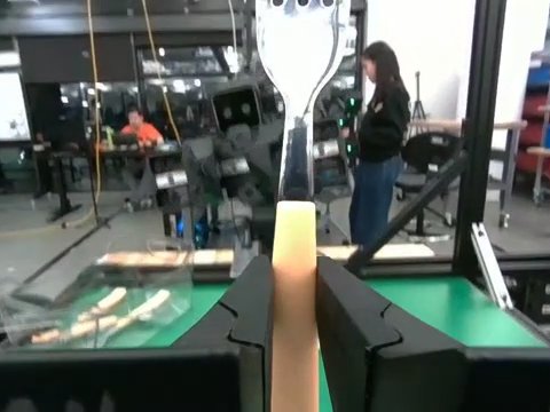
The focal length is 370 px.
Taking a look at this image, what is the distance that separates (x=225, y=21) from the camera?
4.025 m

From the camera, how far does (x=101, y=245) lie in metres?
3.052

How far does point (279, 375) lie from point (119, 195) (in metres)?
4.436

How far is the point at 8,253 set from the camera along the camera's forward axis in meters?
2.883

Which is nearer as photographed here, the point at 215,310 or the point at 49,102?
the point at 215,310

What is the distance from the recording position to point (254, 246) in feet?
2.565

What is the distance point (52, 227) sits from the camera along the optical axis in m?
3.522

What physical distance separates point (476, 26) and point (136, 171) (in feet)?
12.777

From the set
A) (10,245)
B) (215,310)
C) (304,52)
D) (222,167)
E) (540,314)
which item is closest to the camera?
(215,310)

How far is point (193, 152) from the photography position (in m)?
0.330

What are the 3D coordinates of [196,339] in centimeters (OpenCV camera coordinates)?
(-1.3, 2.2, 6.1)

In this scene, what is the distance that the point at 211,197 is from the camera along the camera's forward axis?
33.6 centimetres

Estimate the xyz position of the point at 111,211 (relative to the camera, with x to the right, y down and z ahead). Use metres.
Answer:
(-1.785, 0.057, 3.967)

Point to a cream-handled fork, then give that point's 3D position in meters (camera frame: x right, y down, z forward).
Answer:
(292,230), at (0.005, 0.007, 0.102)

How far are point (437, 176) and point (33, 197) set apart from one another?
5.102 m

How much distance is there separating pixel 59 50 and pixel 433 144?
12.445ft

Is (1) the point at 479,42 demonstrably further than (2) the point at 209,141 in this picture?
Yes

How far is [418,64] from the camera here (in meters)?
4.168
